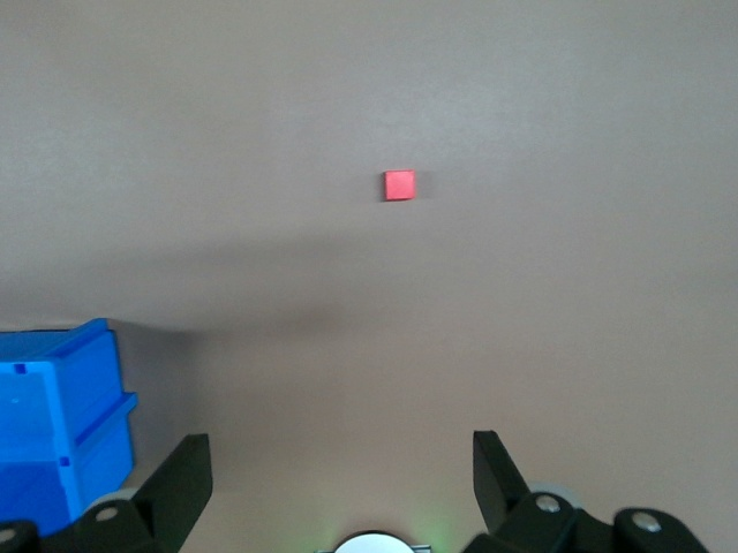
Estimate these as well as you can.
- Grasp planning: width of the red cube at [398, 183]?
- Looks like 4 centimeters.
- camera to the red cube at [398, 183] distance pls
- Roughly 55 centimeters.
